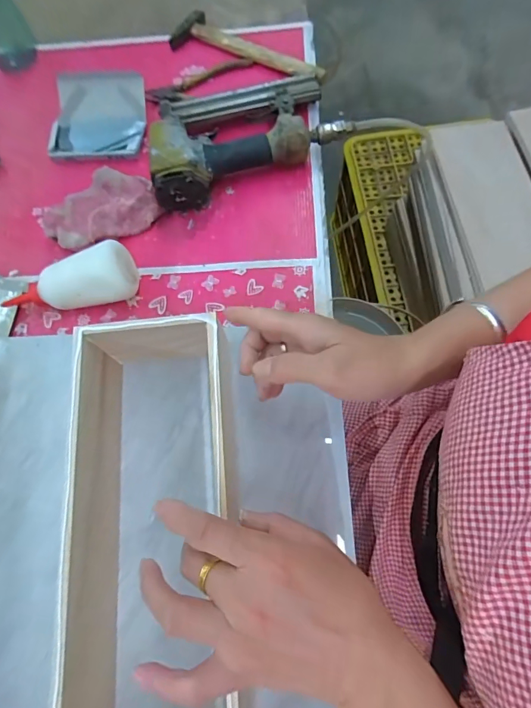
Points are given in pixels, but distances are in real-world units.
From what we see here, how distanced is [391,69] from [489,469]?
170.4cm

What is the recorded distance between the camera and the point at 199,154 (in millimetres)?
468

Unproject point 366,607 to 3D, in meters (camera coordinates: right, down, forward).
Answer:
(0.057, 0.144, 0.223)

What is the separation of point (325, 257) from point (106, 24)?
2.065 ft

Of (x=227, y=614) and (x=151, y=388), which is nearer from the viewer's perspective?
(x=227, y=614)

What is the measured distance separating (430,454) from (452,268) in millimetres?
372

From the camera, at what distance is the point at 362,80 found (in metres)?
1.43

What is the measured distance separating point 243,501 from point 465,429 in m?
0.23

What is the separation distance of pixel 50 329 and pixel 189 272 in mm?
178

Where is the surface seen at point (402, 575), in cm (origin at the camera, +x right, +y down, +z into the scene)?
(12.2, 19.8, 35.1)

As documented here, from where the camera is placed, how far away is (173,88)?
56.6 cm

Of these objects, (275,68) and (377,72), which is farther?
(377,72)

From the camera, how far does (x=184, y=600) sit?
22.5cm

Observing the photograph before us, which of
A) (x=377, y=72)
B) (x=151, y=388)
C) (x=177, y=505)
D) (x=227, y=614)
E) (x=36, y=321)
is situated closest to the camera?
(x=227, y=614)

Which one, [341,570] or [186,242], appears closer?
[341,570]

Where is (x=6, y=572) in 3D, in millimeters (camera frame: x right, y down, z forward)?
(-241, 203, 366)

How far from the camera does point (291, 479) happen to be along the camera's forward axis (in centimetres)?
38.0

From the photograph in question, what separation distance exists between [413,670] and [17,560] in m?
0.35

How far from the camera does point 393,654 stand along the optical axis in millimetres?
211

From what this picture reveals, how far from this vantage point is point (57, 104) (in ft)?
1.89

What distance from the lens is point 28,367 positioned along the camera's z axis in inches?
17.11

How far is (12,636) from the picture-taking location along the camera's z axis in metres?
0.35

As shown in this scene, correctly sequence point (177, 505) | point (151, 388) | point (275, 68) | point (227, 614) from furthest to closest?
1. point (275, 68)
2. point (151, 388)
3. point (177, 505)
4. point (227, 614)
